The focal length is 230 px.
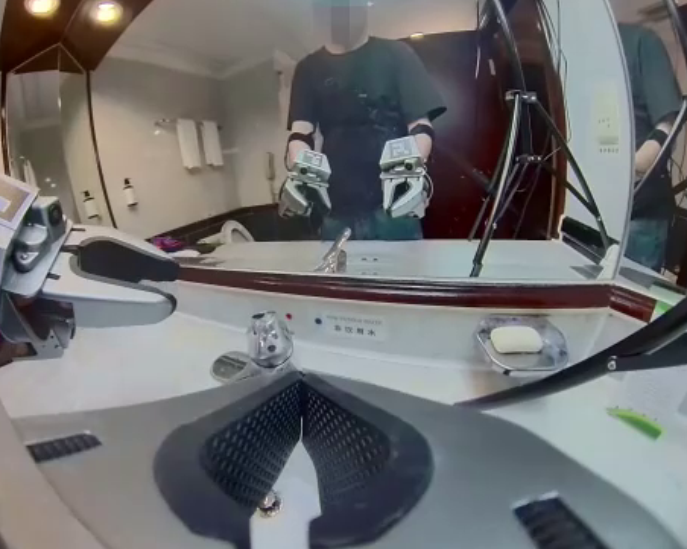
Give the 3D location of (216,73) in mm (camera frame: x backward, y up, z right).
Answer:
(-1340, 1709, -1018)

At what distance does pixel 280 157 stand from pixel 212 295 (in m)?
1.606

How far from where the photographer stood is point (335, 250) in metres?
0.443

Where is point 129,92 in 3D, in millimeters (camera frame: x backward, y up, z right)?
(-786, 1130, -1282)

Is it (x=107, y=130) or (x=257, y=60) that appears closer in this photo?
(x=107, y=130)

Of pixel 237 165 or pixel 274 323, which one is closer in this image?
pixel 274 323

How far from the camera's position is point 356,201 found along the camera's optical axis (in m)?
0.845

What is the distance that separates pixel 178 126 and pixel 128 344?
1.565 m

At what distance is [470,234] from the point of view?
776 millimetres

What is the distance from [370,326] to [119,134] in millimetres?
1661

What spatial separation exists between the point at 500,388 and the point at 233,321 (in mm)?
458

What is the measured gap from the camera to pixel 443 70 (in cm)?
104.8

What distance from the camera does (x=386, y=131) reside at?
0.713 meters

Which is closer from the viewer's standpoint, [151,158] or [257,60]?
[151,158]

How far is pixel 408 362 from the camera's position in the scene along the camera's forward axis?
0.335m

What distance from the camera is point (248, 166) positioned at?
1.720 m

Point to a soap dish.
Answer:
[519, 344]

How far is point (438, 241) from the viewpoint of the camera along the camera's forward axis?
0.826 m
